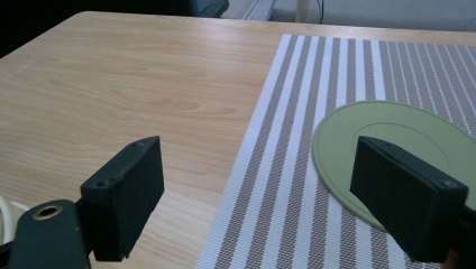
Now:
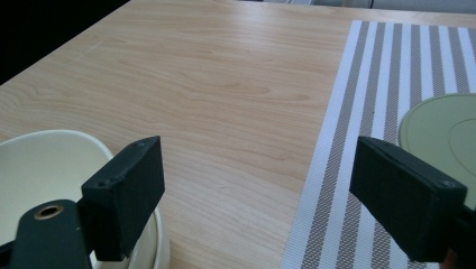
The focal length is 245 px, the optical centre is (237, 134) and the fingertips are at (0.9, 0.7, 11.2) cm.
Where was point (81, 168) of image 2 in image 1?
out of view
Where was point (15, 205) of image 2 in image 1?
out of view
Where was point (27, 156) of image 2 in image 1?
out of view
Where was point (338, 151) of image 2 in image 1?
[256, 162]
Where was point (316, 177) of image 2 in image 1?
[233, 189]
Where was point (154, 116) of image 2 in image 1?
[81, 137]
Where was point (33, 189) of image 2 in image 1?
out of view
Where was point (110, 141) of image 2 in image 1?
[30, 167]
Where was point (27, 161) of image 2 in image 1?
out of view
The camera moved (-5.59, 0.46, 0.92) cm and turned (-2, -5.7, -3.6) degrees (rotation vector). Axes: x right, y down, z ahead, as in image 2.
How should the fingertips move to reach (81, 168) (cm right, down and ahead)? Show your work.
In image 1: out of view, so can't triangulate
Depth by eye ≈ 14.4 cm
Right of the camera = (x − centre x) × depth / focal length = (81 − 237) × 14.4 / 245 = -9.2 cm
Down from the camera = (y − centre y) × depth / focal length = (168 − 134) × 14.4 / 245 = 2.0 cm
From the fingertips = (right, down, depth) − fingertips = (-9.2, 2.0, 14.4) − (0.9, 0.7, 11.2) = (-10.1, 1.3, 3.2) cm
Is that point where the fingertips would close? no
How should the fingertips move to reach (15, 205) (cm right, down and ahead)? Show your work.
In image 1: out of view, so can't triangulate
Depth by eye ≈ 15.5 cm
Right of the camera ≈ -14.2 cm
Down from the camera ≈ 4.6 cm
From the fingertips = (right, down, depth) − fingertips = (-14.2, 4.6, 15.5) − (0.9, 0.7, 11.2) = (-15.1, 3.9, 4.3) cm
Is that point where the fingertips would close? no
